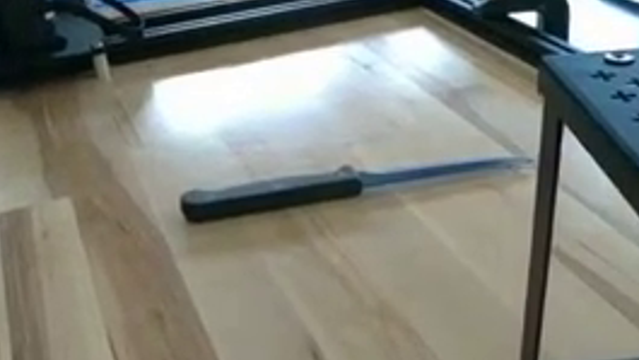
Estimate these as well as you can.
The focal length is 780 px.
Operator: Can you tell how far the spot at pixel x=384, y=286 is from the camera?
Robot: Measured from the camera, the spot at pixel x=384, y=286 is 15.3 in away.
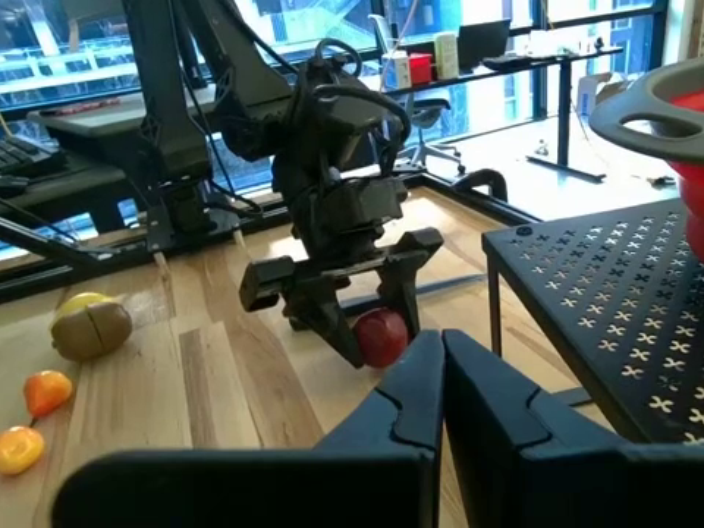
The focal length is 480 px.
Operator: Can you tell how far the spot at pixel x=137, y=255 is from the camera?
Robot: Measured from the camera, the spot at pixel x=137, y=255 is 27.0 in away.
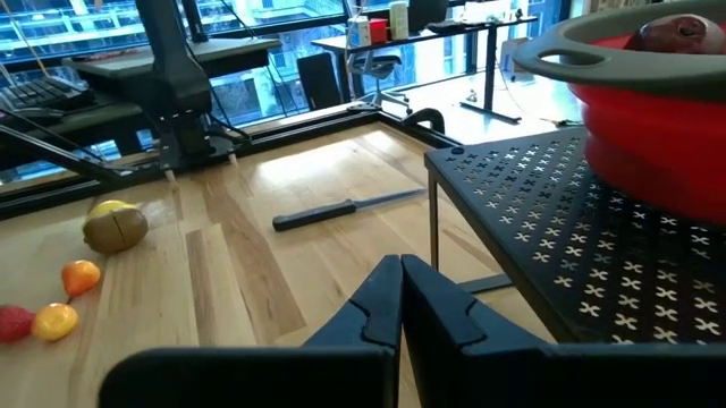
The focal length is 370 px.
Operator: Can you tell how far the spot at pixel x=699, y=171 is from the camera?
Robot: Measured from the camera, the spot at pixel x=699, y=171 is 5.5 in away.
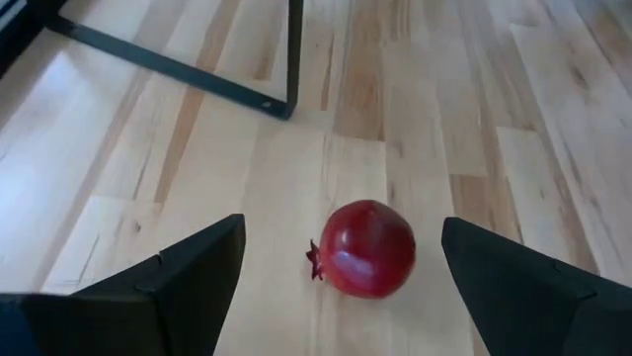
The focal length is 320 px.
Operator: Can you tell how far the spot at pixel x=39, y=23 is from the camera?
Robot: Measured from the camera, the spot at pixel x=39, y=23 is 10.0 in away.
